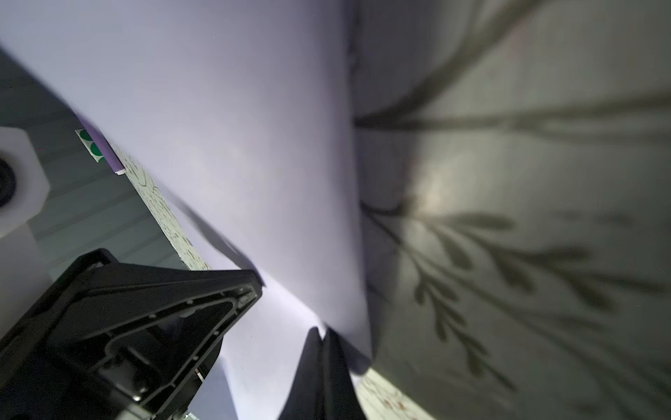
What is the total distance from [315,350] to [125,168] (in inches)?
18.50

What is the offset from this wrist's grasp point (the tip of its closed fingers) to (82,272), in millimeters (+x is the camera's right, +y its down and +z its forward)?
(-131, -18, 31)

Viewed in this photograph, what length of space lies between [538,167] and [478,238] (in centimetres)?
1.2

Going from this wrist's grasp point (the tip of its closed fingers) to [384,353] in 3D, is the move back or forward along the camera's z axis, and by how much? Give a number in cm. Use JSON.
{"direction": "back", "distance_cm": 2.3}

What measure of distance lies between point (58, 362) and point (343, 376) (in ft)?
0.323

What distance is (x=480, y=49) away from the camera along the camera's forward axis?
0.024 meters

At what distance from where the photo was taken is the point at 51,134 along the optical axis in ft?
1.355

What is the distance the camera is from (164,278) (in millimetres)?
112

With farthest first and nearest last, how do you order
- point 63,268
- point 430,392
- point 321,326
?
point 63,268
point 321,326
point 430,392

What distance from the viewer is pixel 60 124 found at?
1.370 feet

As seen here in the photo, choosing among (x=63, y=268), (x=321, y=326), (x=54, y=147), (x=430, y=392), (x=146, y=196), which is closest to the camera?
(x=430, y=392)

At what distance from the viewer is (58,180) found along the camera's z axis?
43.3 centimetres

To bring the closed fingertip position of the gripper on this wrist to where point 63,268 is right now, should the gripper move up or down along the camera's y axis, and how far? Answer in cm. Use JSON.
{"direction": "down", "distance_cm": 6.5}

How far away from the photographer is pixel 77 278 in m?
0.120

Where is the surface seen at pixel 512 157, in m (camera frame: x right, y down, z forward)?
(0.021, -0.005, 0.027)

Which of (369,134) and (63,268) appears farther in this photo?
(63,268)

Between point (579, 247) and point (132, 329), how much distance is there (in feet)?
0.439

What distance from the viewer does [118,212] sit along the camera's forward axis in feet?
1.651

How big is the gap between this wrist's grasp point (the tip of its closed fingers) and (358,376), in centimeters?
2.0

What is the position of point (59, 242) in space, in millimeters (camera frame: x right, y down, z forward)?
(-514, 66, 453)

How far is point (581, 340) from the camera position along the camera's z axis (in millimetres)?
32

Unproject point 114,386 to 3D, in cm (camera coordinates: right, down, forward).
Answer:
(-8.4, 6.7, 9.4)

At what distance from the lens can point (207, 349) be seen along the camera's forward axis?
121 mm

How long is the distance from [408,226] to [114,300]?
0.126 m

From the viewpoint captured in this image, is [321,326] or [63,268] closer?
[321,326]

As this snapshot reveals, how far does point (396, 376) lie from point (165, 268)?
112mm
